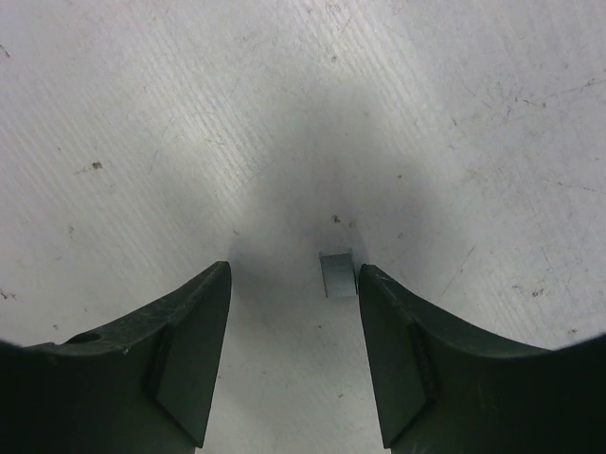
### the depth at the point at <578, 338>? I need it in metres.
0.151 metres

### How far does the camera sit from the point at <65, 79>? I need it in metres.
0.138 metres

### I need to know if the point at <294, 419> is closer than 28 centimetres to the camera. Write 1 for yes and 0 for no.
1

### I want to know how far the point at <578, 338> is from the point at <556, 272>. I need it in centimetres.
3.2 centimetres

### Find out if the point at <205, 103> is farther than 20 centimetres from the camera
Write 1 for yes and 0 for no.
0

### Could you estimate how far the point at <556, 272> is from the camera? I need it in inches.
5.7 inches

